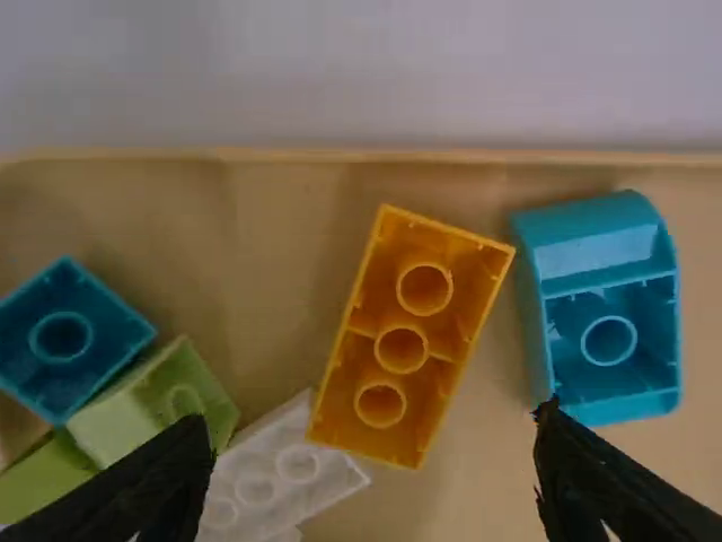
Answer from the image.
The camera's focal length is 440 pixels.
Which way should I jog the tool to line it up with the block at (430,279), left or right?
right

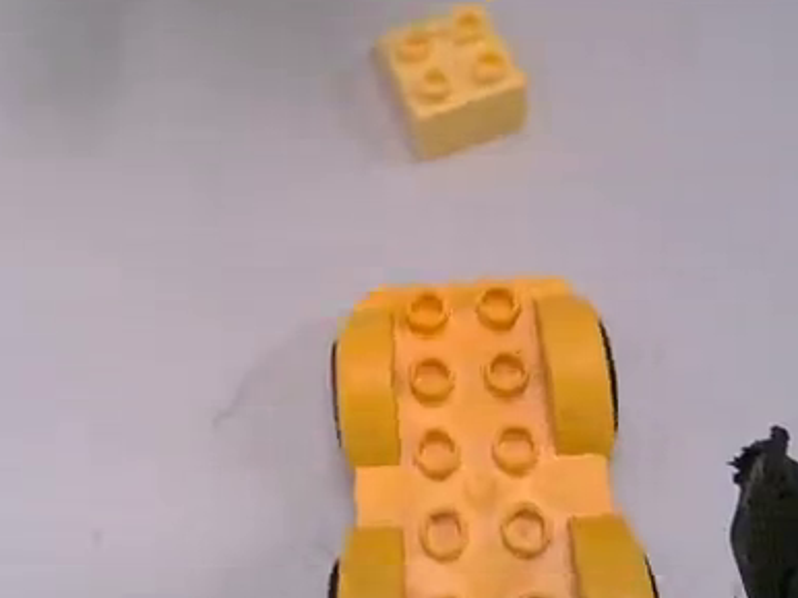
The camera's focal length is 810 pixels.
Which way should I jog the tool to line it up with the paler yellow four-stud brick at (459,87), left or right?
right

